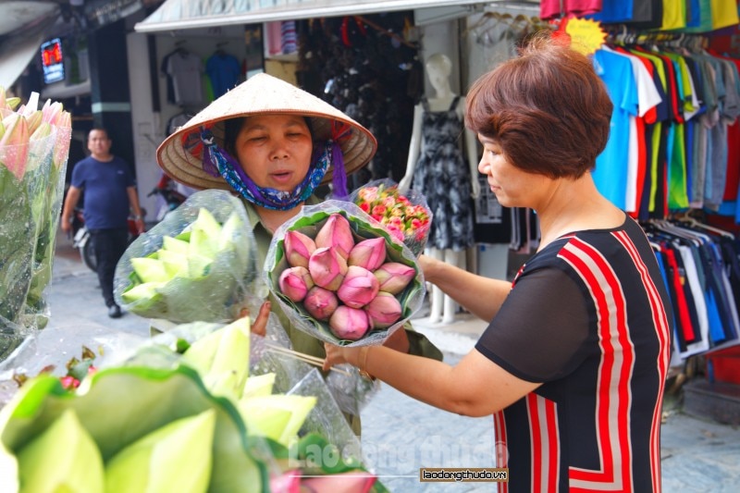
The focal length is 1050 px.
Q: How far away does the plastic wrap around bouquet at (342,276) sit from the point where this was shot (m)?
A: roughly 1.759 m
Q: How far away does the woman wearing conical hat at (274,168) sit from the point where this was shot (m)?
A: roughly 2.147 m
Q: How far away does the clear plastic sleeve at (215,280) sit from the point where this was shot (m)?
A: roughly 1.650 m
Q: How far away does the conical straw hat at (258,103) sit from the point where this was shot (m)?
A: roughly 2.093 m
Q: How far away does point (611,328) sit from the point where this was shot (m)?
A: roughly 1.858 m
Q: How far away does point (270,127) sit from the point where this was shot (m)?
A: roughly 2.157 m
